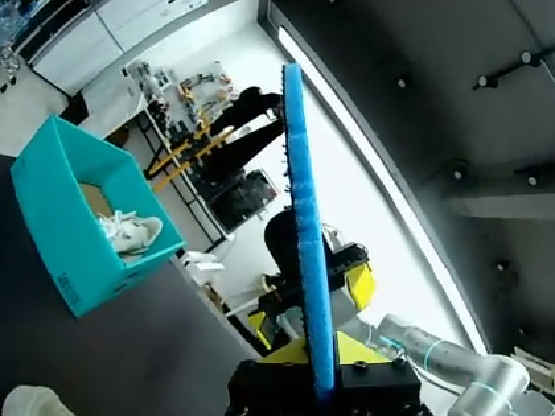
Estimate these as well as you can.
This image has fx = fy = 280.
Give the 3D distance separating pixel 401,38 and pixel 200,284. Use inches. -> 134.0 inches.
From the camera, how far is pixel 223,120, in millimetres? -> 2284 millimetres.
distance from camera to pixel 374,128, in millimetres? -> 2970 millimetres.
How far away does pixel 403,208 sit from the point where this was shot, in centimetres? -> 297.6 centimetres.
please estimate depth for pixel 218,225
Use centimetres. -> 263.4 centimetres.
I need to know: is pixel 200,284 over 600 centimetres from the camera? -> Nope.
